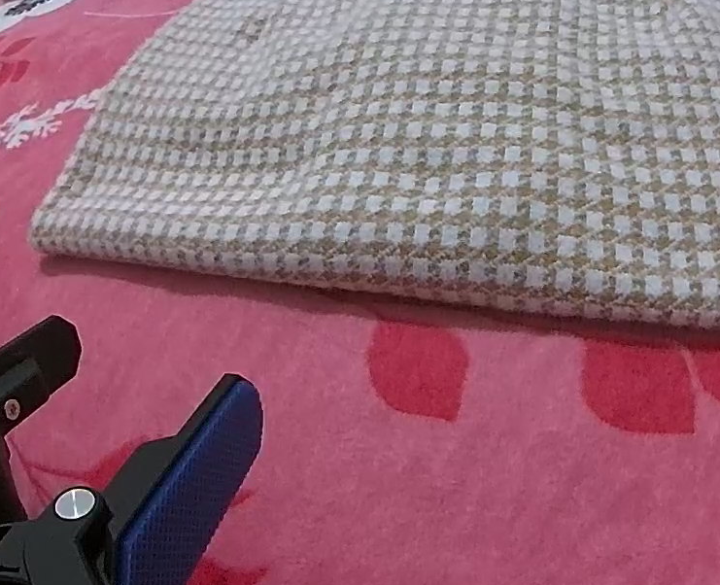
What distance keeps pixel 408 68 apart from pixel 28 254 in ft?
0.862

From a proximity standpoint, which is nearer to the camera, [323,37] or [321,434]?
[321,434]

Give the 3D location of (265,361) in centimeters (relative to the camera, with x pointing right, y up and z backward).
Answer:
(-4.1, -3.0, -25.7)

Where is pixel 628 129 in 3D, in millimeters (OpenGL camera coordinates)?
(121, 73, -245)

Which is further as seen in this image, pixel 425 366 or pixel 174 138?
pixel 174 138

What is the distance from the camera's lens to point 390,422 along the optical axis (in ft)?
0.744

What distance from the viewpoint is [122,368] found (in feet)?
0.896

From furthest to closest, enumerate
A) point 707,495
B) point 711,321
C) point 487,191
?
1. point 487,191
2. point 711,321
3. point 707,495

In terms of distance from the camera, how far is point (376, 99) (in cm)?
28.0

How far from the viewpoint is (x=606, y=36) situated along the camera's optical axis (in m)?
0.277

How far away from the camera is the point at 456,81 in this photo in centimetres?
27.1

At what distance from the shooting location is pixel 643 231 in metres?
0.223

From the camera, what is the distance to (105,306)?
300mm

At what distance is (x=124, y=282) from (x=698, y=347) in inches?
11.01

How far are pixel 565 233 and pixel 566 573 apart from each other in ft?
0.428

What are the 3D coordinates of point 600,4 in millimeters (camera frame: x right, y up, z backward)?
(135, 167, -297)

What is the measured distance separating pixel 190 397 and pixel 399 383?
0.302 feet

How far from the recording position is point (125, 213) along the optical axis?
0.307 m

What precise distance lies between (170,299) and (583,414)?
0.657 feet

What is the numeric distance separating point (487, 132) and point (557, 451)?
140 millimetres

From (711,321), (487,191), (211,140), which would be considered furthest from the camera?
(211,140)

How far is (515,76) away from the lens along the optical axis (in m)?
0.264

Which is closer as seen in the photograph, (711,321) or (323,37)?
(711,321)
